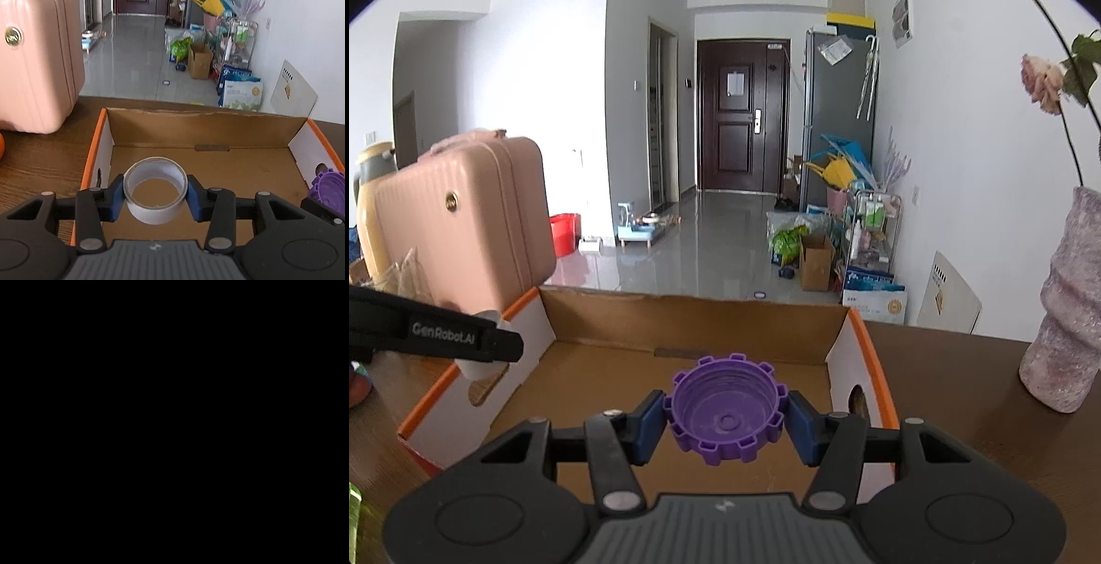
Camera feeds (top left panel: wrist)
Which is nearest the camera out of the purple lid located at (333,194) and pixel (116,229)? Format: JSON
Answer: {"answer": "purple lid located at (333,194)"}
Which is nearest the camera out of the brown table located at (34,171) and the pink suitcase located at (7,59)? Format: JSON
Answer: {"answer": "pink suitcase"}
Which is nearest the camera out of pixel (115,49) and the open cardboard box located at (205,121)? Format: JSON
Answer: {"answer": "open cardboard box located at (205,121)"}
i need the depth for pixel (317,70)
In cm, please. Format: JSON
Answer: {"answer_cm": 91.2}
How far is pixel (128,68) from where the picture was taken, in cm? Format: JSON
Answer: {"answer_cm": 220.2}
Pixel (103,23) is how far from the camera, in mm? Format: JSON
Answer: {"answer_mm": 3374}
